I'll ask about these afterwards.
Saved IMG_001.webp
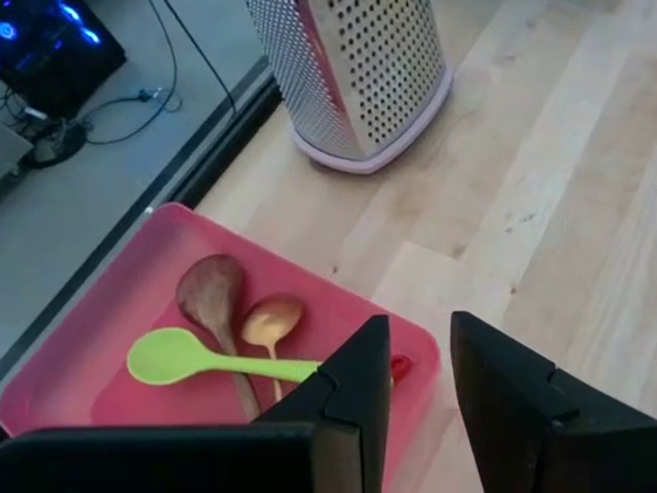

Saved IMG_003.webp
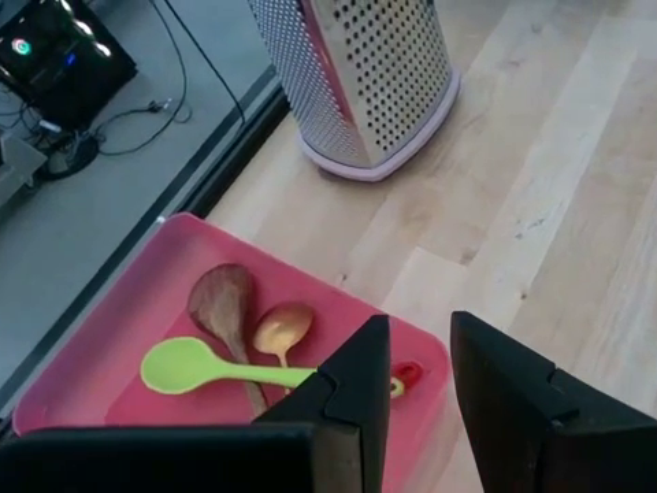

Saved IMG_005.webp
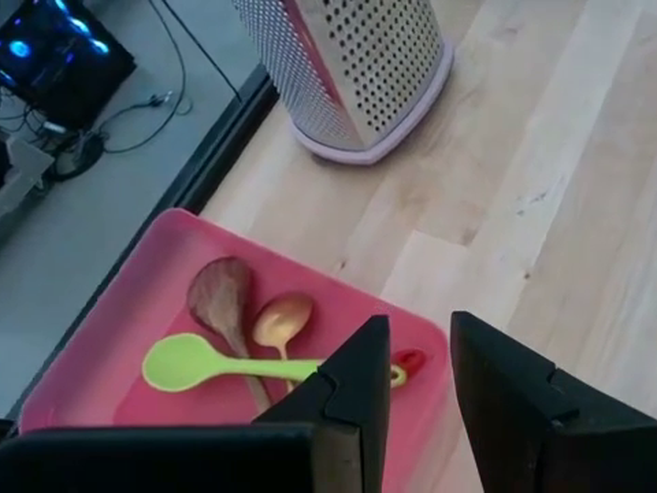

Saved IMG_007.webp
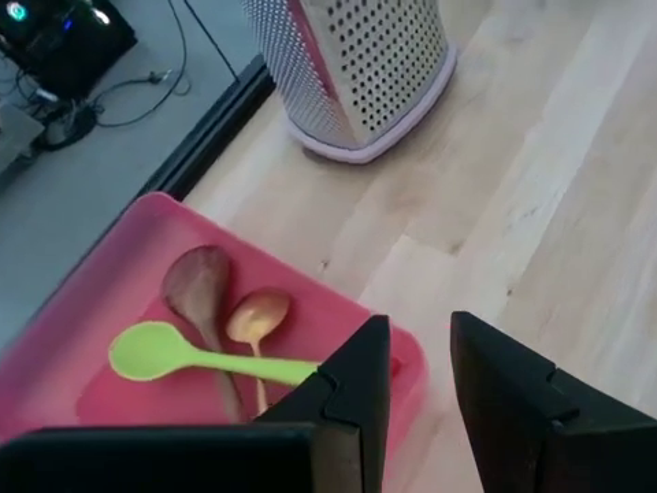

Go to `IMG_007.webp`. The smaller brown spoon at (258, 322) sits 13.0 inches from the camera.
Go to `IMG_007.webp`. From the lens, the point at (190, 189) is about 17.5 inches away.
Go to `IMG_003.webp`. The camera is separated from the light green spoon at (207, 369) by 13.6 inches.
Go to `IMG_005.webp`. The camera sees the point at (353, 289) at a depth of 13.7 inches.
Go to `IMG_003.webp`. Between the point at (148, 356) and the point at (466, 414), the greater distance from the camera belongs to the point at (148, 356).
